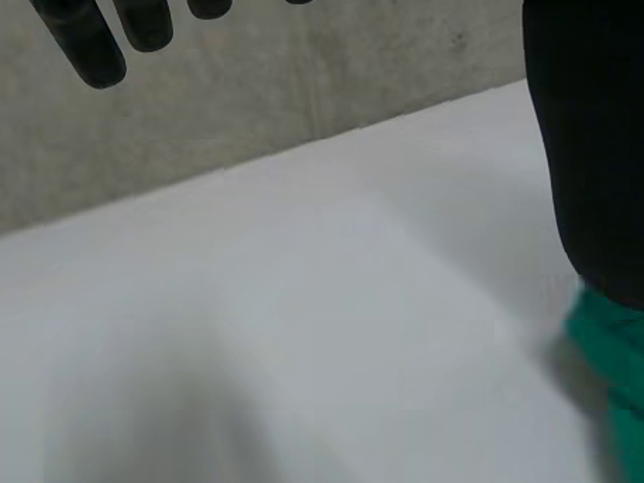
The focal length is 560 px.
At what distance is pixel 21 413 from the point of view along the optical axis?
327 millimetres

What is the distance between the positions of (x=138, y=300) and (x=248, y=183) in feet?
0.662

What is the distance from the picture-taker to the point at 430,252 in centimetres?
44.1

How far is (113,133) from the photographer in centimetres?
55.8

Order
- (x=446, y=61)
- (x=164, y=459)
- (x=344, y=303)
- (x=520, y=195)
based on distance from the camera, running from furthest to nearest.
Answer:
(x=446, y=61), (x=520, y=195), (x=344, y=303), (x=164, y=459)

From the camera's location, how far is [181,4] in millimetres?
536

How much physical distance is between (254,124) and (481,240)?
0.295 metres

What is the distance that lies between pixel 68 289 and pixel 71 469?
17.9 cm

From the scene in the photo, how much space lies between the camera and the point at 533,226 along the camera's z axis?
0.468 meters

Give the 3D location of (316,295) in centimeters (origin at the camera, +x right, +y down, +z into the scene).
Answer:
(-0.4, 3.8, 40.3)

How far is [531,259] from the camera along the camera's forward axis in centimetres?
42.2

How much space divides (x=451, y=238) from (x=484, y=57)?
0.365 meters

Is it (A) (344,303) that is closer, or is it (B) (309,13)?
(A) (344,303)

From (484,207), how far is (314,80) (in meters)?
0.254

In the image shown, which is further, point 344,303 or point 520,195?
point 520,195

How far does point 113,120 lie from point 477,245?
375 mm

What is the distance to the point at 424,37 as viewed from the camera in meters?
0.666

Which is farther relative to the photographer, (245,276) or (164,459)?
(245,276)

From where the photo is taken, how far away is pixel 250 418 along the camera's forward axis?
313 millimetres

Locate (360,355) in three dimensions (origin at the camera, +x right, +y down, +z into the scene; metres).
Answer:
(0.024, 0.071, 0.348)

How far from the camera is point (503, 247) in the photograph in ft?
1.450

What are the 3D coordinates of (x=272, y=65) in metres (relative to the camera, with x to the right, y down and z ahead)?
(-0.054, -0.195, 0.600)

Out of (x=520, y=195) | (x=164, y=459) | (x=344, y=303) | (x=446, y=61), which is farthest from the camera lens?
(x=446, y=61)
